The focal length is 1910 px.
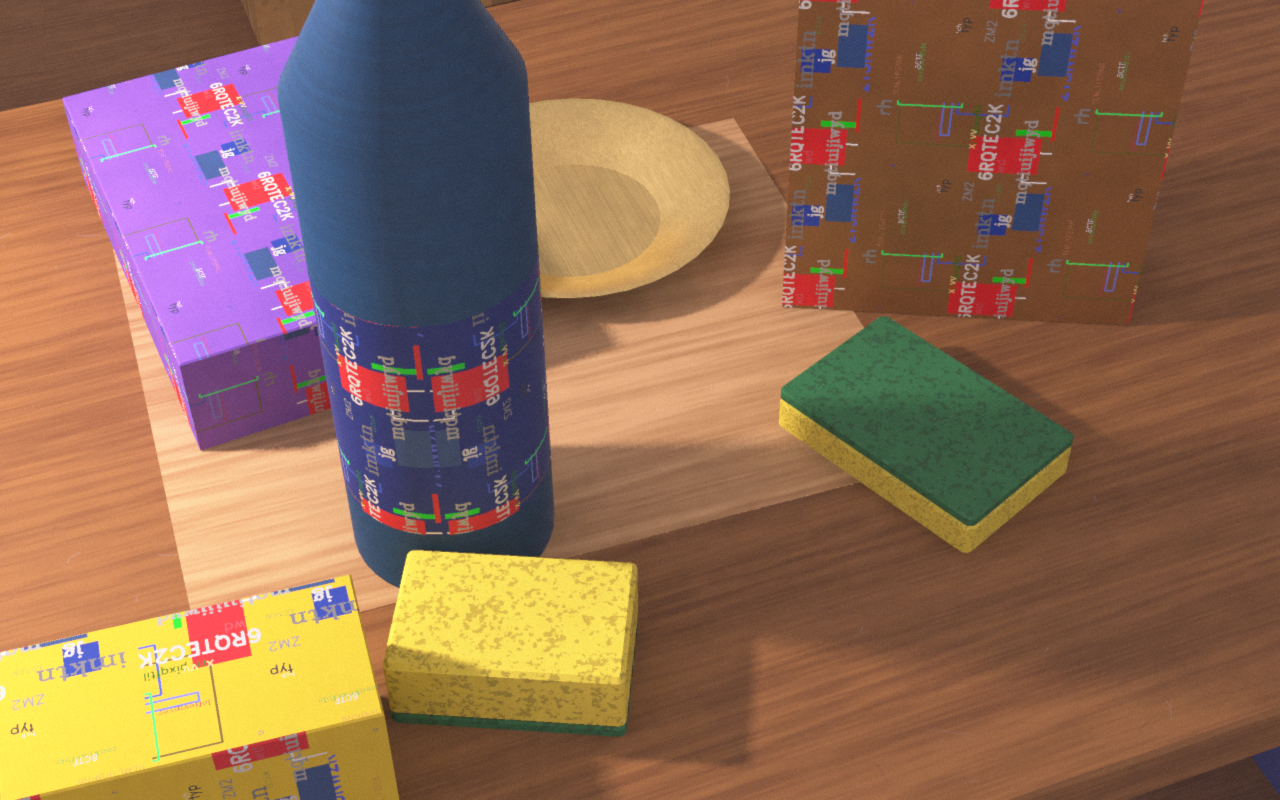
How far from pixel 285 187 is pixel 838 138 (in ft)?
0.874

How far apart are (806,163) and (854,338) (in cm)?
8.4

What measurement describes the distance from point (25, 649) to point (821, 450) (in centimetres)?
35.3

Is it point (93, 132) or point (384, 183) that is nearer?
point (384, 183)

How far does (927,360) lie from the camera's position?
0.870 metres

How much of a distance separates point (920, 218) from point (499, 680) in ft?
1.006

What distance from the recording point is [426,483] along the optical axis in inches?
29.73

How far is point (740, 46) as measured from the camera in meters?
1.092

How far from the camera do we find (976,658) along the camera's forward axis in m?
0.780

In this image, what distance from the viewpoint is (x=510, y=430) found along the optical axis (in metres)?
0.752

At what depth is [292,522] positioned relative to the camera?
32.92 inches

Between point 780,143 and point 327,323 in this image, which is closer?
point 327,323

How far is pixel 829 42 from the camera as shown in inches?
32.38

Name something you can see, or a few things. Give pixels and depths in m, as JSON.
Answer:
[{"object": "sponge", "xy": [925, 432], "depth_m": 0.838}]

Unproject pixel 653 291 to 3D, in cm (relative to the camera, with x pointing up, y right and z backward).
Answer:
(5.4, 0.7, -94.2)

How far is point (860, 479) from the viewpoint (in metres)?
0.846

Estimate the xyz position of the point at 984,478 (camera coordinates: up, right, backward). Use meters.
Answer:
(-0.034, 0.148, -0.818)

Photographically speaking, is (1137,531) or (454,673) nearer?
(454,673)
